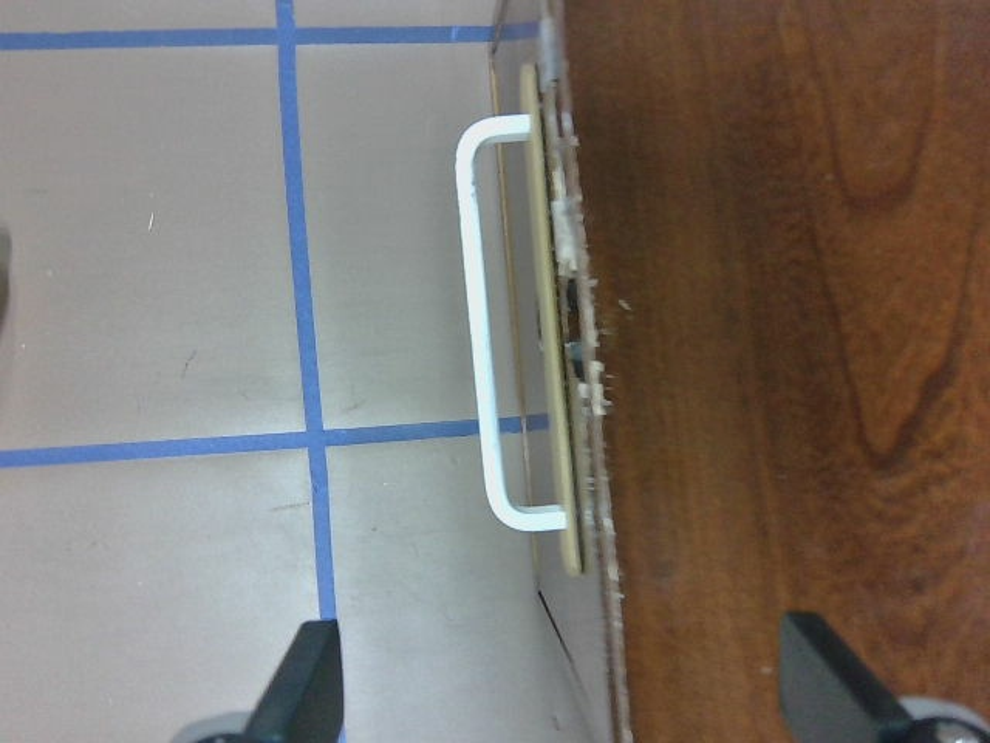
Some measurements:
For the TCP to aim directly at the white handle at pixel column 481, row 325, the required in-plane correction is 0.8 inches to the left and 2.4 inches up.
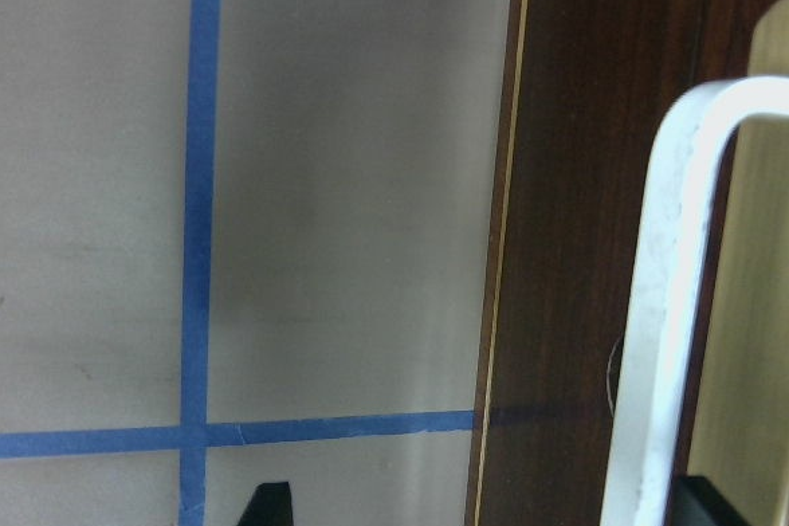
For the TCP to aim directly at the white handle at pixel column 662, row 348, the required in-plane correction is 1.4 inches to the right and 1.8 inches up.
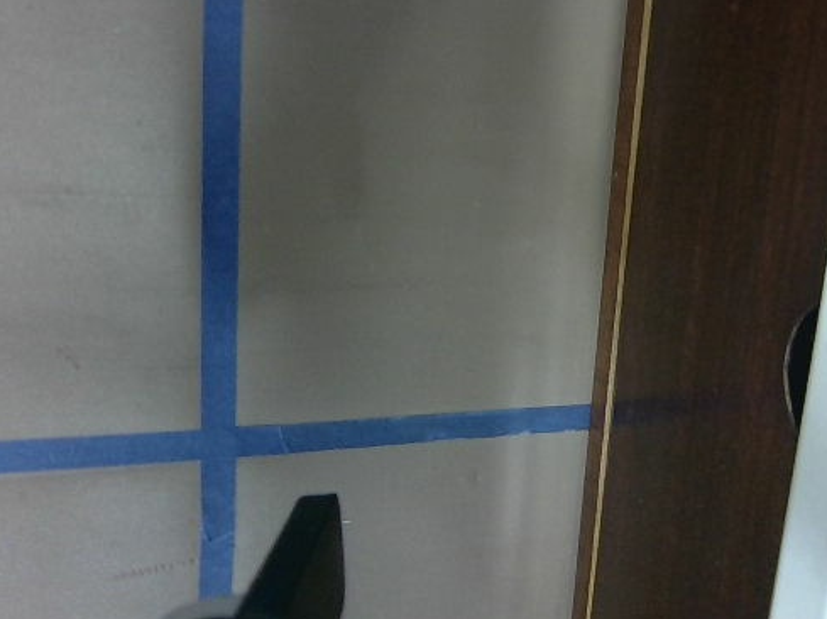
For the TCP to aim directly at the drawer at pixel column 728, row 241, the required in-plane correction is 1.7 inches to the right and 1.9 inches up.
